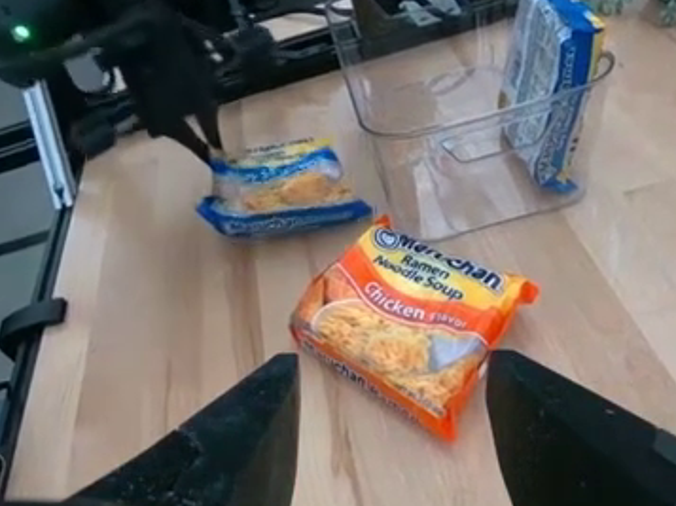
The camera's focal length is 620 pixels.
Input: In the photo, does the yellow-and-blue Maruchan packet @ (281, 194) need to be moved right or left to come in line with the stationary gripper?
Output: Right.
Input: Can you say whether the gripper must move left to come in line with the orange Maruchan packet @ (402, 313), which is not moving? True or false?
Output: False.
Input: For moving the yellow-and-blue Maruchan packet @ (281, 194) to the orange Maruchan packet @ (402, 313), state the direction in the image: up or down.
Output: Down.
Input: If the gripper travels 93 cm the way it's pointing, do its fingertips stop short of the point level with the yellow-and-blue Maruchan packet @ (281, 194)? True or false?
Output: False.
